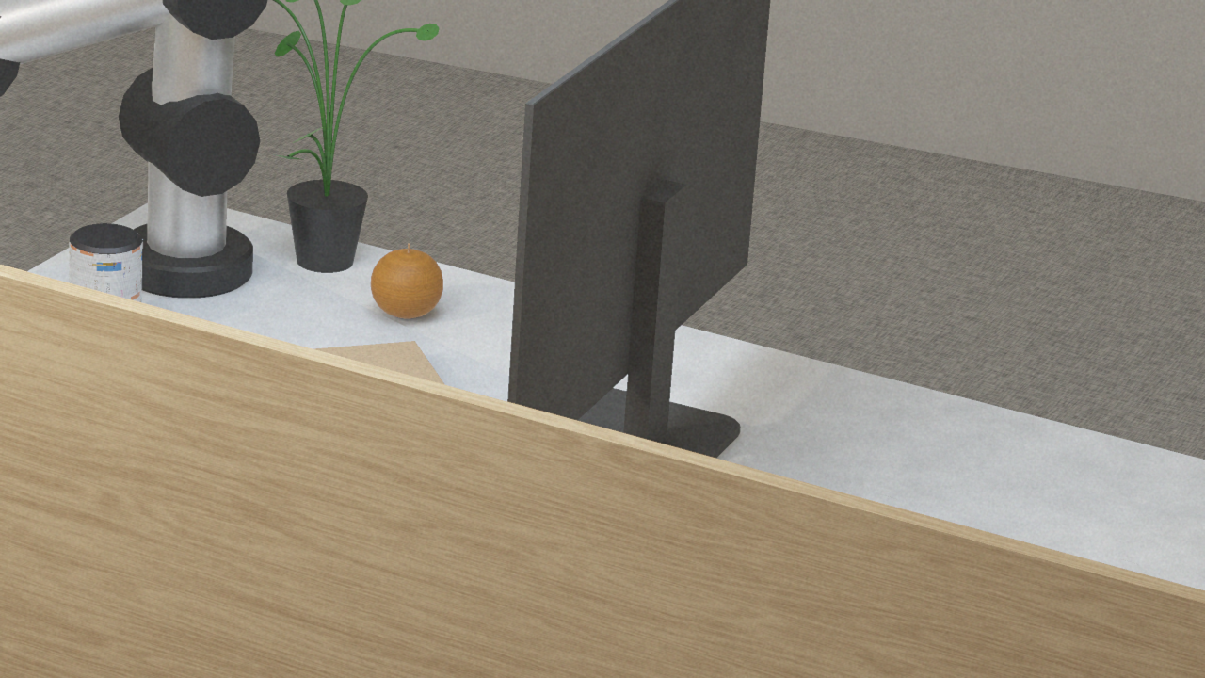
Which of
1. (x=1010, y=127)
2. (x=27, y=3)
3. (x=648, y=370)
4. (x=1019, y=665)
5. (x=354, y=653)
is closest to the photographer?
(x=1019, y=665)

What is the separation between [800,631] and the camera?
301.9 centimetres

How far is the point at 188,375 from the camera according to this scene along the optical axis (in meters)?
3.208

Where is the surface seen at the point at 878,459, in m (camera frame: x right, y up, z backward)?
(0.274, -0.119, -3.748)

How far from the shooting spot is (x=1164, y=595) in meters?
2.860

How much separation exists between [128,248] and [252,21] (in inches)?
10.86

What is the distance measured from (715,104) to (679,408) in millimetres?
310

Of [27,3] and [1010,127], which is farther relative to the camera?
[1010,127]

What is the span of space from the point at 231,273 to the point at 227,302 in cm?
3.4

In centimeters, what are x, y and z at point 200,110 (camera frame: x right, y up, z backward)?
(-41.7, 23.7, -392.0)

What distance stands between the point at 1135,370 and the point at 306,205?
2.297 m

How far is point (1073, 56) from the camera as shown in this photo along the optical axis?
6692mm

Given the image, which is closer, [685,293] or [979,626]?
[979,626]

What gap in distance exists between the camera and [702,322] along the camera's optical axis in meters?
6.080

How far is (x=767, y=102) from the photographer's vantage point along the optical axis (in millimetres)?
6920

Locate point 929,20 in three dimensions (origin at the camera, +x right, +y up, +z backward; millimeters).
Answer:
(585, 570, -6757)

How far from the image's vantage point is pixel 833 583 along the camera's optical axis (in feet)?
9.808

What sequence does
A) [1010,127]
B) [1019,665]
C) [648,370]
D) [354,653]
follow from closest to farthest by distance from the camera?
[1019,665]
[354,653]
[648,370]
[1010,127]

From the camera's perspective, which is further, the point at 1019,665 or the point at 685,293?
the point at 685,293

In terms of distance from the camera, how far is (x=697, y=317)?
6.096m

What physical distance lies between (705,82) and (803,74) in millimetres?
3203

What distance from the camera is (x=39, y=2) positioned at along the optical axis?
153.52 inches

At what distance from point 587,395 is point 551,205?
10.37 inches
